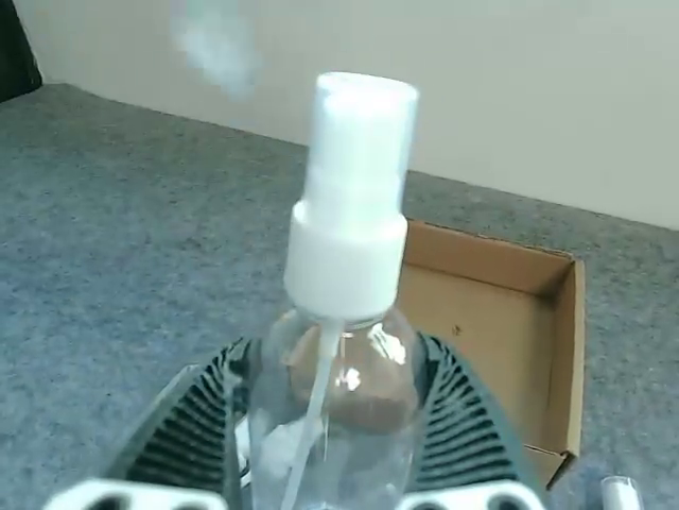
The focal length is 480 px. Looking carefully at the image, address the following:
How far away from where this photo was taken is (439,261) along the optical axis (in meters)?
0.372

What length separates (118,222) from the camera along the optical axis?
429mm

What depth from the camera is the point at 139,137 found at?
1.813ft

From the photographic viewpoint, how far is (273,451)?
0.355 ft

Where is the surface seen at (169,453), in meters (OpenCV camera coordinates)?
(-0.031, 0.034, 0.083)

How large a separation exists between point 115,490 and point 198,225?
374mm

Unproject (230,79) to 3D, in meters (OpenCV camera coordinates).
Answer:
(-0.135, -0.198, 0.538)

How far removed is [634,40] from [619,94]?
0.135 ft

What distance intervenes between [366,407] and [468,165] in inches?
16.21

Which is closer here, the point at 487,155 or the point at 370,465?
the point at 370,465

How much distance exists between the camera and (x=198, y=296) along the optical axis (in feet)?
1.172

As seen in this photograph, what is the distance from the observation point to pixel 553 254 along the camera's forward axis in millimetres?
336

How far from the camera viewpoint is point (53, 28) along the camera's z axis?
23.80 inches

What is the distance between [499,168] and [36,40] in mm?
618

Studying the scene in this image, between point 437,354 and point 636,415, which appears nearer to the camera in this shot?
point 437,354

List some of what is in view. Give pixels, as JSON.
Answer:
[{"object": "clear bottle", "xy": [334, 404]}]

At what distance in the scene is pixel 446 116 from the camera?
46.1 cm

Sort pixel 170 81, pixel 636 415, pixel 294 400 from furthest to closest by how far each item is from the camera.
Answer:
pixel 170 81 → pixel 636 415 → pixel 294 400
